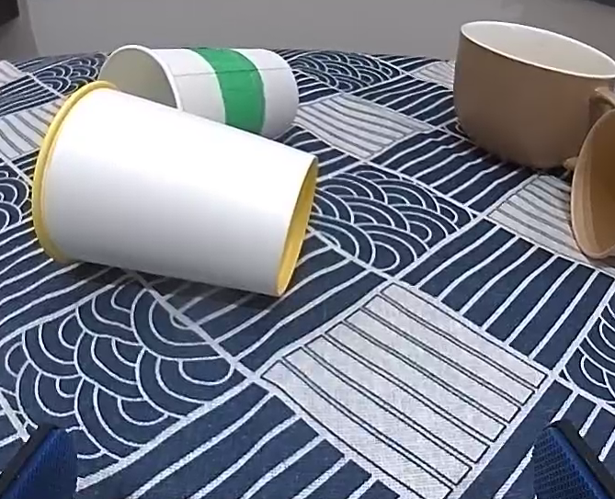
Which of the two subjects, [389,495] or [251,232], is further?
[251,232]

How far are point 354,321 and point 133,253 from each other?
0.280 ft

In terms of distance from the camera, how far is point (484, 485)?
15.5 cm

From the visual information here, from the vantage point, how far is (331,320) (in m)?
0.212

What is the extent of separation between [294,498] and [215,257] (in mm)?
85

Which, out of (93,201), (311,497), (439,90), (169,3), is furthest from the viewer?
(169,3)

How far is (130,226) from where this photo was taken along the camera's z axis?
0.627 ft

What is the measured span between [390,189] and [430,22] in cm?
78.0

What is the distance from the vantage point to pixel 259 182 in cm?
18.9

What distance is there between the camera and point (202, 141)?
19.5 centimetres

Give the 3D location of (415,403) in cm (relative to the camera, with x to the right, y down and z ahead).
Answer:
(3.6, 5.1, 18.0)

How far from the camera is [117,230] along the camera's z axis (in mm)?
192

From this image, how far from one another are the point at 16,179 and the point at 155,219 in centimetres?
15.6

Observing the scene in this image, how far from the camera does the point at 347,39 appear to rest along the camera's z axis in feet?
3.204

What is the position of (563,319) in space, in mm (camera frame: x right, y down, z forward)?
(106, 28, 215)

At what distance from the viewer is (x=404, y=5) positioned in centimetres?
93.3

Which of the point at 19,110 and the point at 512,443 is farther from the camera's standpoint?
the point at 19,110

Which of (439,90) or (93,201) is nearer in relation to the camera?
(93,201)

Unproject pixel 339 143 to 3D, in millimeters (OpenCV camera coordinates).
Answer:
(19, -63, 332)

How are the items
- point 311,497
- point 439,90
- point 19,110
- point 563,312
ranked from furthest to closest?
1. point 439,90
2. point 19,110
3. point 563,312
4. point 311,497

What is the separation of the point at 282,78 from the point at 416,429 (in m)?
0.202

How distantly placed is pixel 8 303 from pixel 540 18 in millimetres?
1012

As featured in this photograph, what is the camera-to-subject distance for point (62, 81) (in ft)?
1.387
